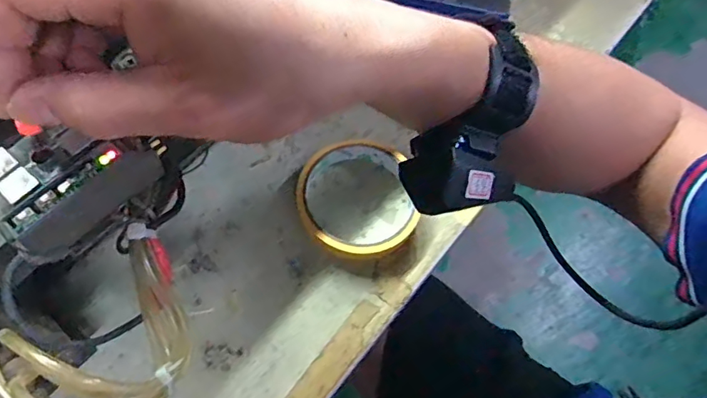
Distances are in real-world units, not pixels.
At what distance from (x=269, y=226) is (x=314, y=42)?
0.200m

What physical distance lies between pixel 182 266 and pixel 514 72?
0.246 m

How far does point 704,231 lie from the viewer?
0.853 feet

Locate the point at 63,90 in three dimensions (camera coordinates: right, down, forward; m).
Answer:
(-0.098, -0.037, 0.168)

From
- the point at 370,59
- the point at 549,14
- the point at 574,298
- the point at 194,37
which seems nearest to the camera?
the point at 194,37

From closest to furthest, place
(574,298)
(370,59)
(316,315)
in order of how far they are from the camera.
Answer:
(370,59) < (316,315) < (574,298)

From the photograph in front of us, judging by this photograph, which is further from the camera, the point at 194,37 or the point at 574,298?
the point at 574,298

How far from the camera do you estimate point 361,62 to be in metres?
0.192

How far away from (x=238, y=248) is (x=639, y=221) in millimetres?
276

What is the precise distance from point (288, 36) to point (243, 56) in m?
0.017

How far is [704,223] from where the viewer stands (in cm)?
26.0

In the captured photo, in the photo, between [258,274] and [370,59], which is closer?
[370,59]

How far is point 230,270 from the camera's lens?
34.6 cm

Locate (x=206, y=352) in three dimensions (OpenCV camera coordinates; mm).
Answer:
(-96, 99, 323)

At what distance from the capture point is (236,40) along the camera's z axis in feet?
0.533

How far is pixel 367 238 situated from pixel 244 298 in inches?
3.75

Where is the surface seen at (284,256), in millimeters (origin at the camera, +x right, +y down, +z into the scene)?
(-48, 40, 350)

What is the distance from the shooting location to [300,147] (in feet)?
1.269

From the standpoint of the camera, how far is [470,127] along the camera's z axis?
0.839 feet

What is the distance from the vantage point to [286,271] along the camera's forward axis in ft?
1.140

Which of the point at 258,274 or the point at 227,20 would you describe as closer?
the point at 227,20

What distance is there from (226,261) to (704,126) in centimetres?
32.0

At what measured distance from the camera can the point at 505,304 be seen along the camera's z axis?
1055 millimetres
